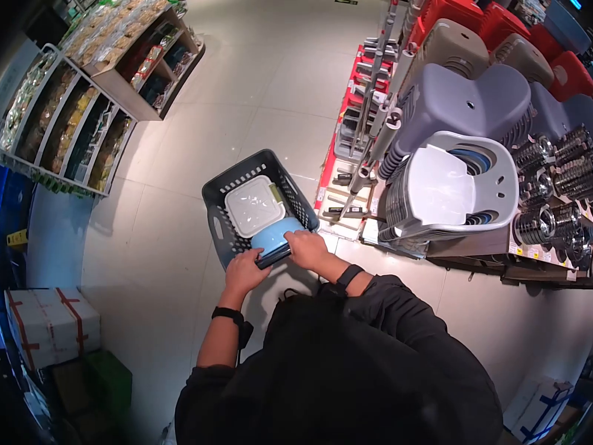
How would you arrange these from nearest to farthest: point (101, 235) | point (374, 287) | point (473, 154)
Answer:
1. point (374, 287)
2. point (473, 154)
3. point (101, 235)

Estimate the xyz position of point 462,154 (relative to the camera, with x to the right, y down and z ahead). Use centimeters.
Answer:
(61.9, -25.6, 65.6)

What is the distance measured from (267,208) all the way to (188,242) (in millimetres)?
701

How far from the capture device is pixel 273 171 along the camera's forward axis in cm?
110.2

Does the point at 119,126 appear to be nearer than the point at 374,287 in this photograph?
No

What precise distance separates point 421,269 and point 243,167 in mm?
1188

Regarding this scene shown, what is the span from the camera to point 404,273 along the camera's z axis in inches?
49.14

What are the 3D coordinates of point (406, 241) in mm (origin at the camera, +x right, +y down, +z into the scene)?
(612, 108, 1163)

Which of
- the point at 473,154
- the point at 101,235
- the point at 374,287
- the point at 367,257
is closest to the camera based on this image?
the point at 374,287

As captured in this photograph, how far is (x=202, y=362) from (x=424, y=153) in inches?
34.64

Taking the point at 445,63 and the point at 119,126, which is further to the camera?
the point at 119,126

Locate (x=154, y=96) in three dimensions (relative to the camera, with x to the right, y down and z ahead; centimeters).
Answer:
(-115.6, -99.1, 135.0)

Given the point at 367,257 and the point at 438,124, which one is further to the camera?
the point at 367,257

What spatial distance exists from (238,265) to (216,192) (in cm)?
60.1

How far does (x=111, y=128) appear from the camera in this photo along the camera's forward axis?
1.296 metres

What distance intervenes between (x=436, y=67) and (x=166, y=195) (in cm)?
181.5

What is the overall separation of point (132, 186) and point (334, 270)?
178.1 centimetres

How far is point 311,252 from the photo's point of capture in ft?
1.664

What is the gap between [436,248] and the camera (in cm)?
111.0

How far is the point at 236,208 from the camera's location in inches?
43.07

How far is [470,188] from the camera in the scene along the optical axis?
64.2cm

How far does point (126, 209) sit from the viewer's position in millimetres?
1440

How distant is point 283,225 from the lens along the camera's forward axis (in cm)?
108.0
